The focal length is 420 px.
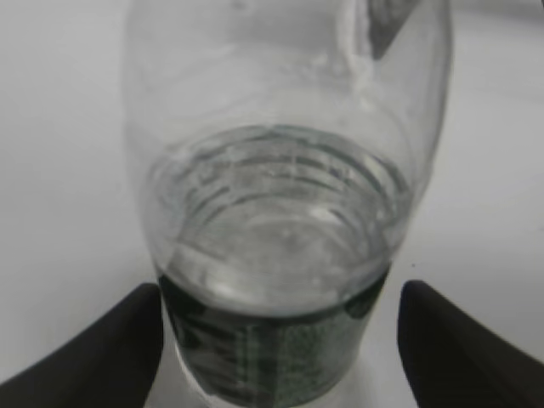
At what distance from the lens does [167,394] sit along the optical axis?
0.12 meters

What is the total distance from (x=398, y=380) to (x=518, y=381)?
6.9 cm

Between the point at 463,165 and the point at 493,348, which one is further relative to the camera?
the point at 463,165

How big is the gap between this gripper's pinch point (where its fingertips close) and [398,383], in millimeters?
48

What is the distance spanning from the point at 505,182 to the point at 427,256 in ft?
0.24

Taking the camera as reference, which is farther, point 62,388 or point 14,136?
point 14,136

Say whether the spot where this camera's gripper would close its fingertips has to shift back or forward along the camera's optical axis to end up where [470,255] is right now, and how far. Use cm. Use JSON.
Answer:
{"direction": "forward", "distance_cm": 5.2}

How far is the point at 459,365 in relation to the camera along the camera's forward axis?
0.09 meters

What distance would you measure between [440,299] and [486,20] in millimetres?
291

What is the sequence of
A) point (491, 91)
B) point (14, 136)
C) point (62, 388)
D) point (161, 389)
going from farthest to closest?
point (491, 91) > point (14, 136) > point (161, 389) > point (62, 388)

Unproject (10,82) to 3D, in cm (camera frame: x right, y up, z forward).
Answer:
(-13.5, 5.6, 21.5)

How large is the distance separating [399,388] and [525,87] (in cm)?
22.6

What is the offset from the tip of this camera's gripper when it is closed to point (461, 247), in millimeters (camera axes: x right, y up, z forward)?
(75, 9, 54)

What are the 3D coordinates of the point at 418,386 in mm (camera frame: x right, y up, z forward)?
(36, -49, 106)

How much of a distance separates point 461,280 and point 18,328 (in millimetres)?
157

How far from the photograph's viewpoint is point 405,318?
113 millimetres

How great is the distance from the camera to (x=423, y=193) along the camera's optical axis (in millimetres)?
193

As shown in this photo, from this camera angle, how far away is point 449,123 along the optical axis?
233 mm

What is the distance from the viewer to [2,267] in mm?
147

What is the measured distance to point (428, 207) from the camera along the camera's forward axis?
0.614 feet

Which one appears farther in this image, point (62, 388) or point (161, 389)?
point (161, 389)

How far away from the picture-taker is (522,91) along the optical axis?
0.27 metres

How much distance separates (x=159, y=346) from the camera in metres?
0.11

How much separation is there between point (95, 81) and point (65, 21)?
65 mm

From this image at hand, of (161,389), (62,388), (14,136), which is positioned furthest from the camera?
(14,136)

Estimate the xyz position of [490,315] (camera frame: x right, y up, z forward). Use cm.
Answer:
(7.9, -4.5, 15.4)

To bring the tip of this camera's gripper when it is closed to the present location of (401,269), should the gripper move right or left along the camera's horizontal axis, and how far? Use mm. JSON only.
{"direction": "right", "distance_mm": 47}
